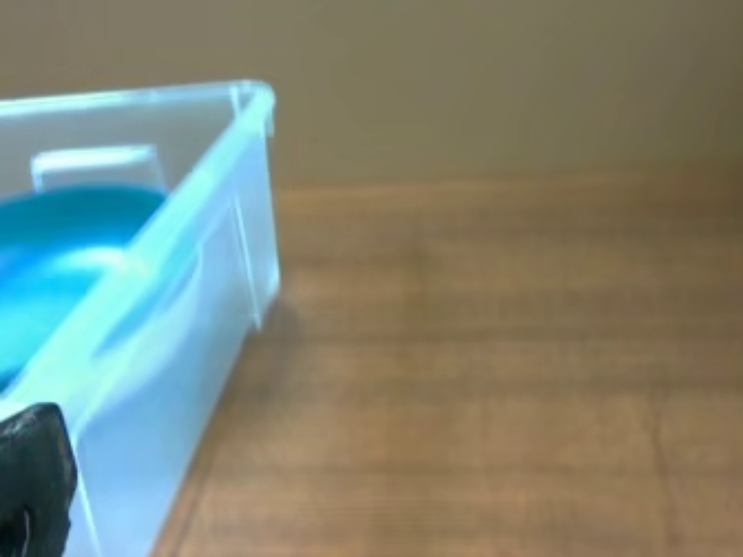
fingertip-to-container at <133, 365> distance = 220 millimeters
